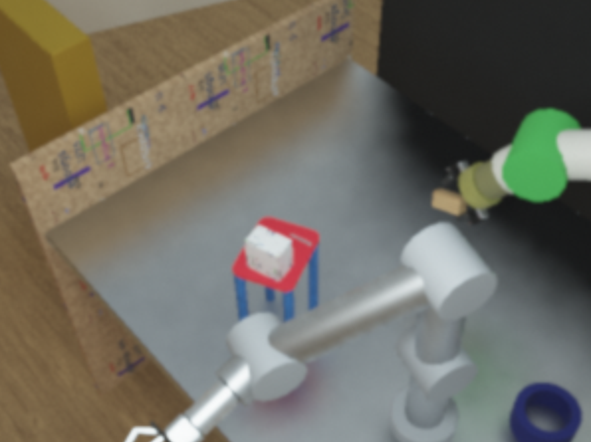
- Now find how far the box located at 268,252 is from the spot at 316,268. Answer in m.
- 0.18 metres.
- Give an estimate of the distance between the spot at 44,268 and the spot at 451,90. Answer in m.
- 1.29 metres.
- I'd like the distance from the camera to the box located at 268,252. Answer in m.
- 1.31 metres.
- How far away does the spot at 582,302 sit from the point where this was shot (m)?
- 1.59 metres.
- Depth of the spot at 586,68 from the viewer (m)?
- 1.70 metres.
